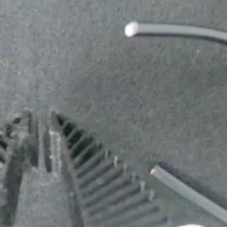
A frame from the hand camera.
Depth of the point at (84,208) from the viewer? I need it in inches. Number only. 3.5
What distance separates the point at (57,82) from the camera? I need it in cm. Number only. 14.1
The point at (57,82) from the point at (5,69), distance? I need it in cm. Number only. 1.9
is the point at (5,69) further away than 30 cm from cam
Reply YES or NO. NO
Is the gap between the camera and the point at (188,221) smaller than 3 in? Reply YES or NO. NO
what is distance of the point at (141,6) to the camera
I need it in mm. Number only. 138
